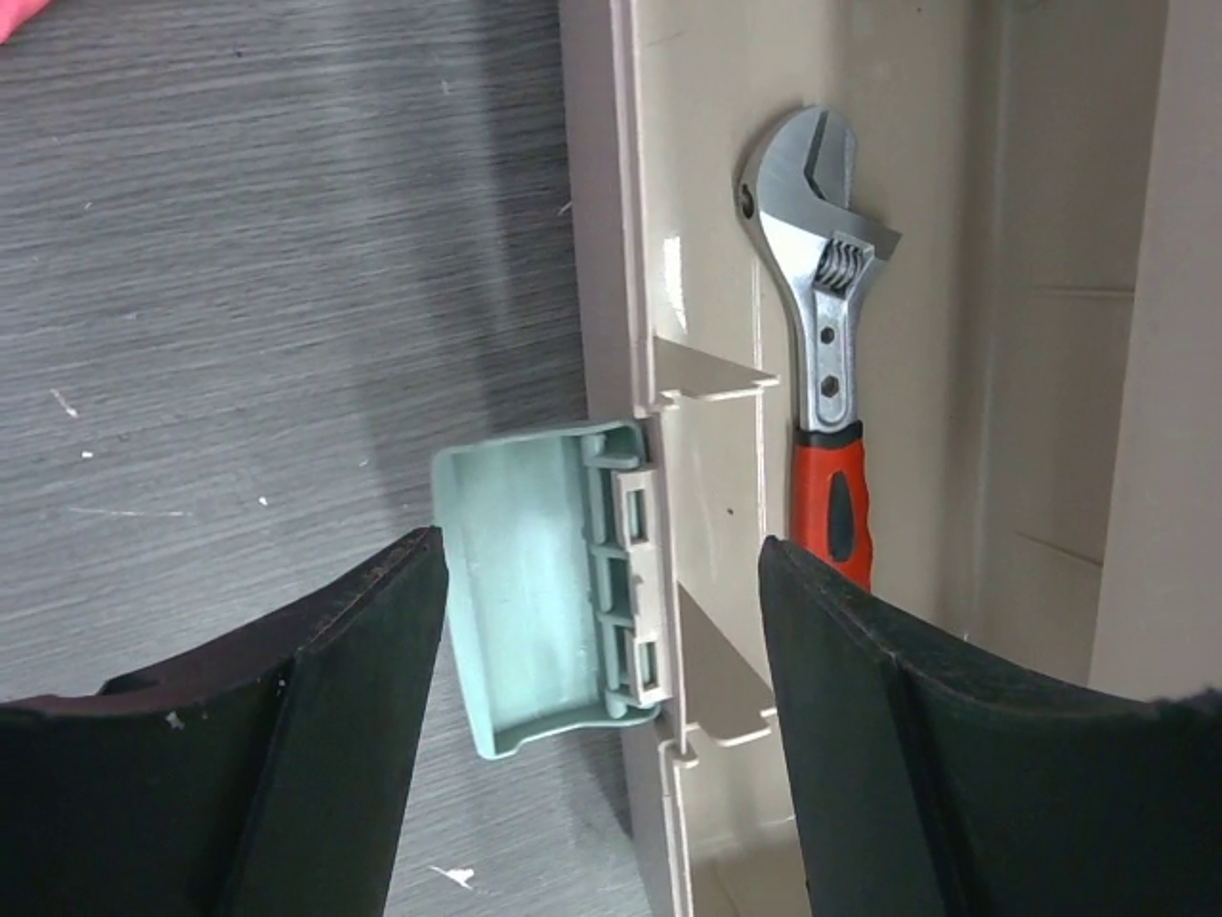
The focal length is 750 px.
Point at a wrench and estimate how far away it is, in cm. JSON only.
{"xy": [825, 253], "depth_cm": 28.2}
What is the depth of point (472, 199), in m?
0.260
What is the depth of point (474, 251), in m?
0.264
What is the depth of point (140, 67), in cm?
22.3
